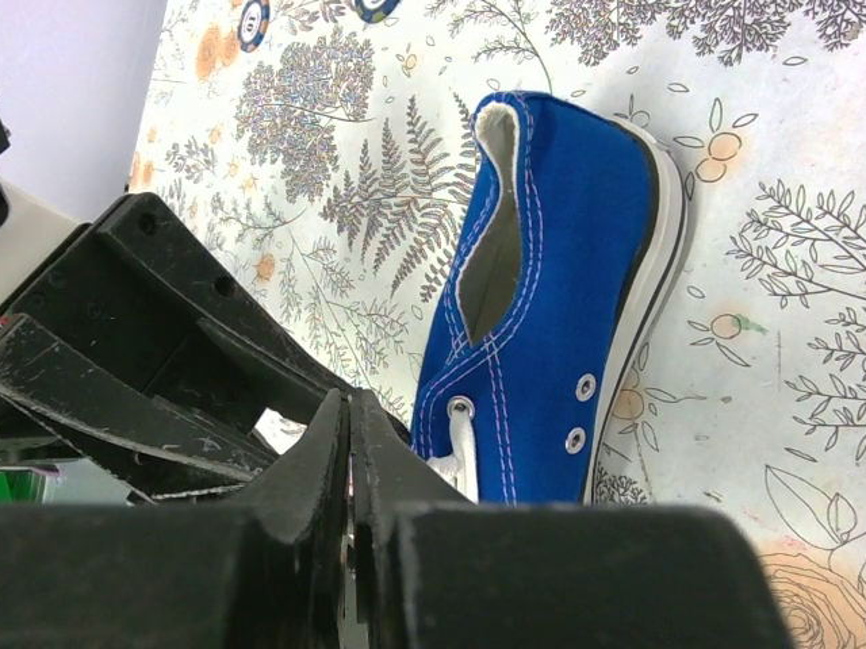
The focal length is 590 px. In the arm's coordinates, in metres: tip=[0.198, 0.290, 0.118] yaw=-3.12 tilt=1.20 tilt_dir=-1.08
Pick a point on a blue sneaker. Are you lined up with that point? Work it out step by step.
Blue sneaker: at (570, 246)
Going straight down, the gripper lands at: (482, 400)
Error right in the image ≈ 0.030 m
Error up in the image ≈ 0.044 m
Image right, in the arm's axes = (cos(yaw), sin(yaw)) = (cos(-3.12), sin(-3.12)) = (-1.000, -0.022)
Image up, in the arm's axes = (-sin(yaw), cos(yaw)) = (0.022, -1.000)
Move = error right × image right + error up × image up = 0.030 × (-1.000, -0.022) + 0.044 × (0.022, -1.000) = (-0.029, -0.045) m
Target = tip + move = (0.198, 0.290) + (-0.029, -0.045) = (0.169, 0.245) m
Distance to move = √((-0.029)² + (-0.045)²) = 0.054 m
Lined up (within 0.02 m)? 0.054 ≥ 0.02, so no
